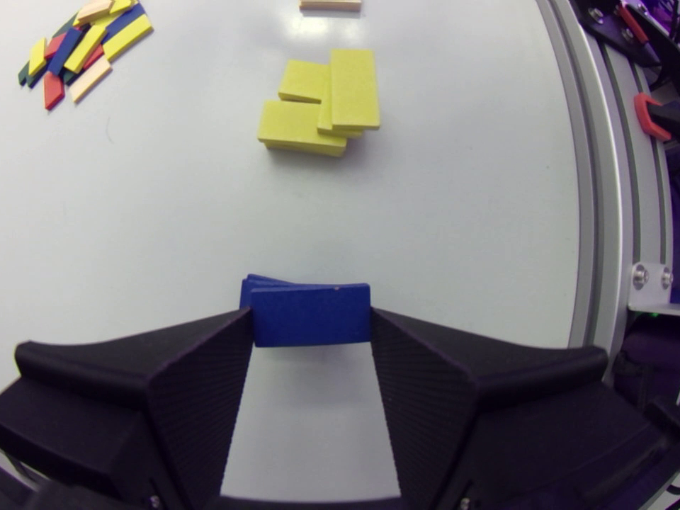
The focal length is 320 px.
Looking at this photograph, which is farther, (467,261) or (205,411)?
(467,261)

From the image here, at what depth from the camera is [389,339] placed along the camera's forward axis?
0.113 m

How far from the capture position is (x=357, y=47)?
0.542ft

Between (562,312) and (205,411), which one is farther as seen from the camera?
(562,312)

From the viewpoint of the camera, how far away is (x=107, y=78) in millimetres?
160

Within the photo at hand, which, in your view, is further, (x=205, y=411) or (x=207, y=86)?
(x=207, y=86)

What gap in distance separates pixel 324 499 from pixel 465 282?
6.20 inches

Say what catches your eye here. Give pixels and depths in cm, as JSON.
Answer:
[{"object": "blue brick", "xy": [309, 313], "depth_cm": 14.2}]

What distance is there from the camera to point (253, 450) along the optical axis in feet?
0.522

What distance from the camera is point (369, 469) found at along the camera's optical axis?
0.161 meters

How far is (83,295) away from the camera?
15.7 cm

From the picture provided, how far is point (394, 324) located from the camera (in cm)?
10.8

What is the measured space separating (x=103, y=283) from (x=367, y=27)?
231mm

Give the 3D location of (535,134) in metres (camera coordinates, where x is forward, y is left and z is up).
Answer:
(0.167, -0.127, 0.073)

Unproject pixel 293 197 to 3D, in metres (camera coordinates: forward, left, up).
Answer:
(0.162, 0.024, 0.030)

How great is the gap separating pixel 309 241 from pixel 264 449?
12.4cm

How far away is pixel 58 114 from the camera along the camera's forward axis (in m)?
0.158

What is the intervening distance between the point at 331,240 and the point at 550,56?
8.54 inches
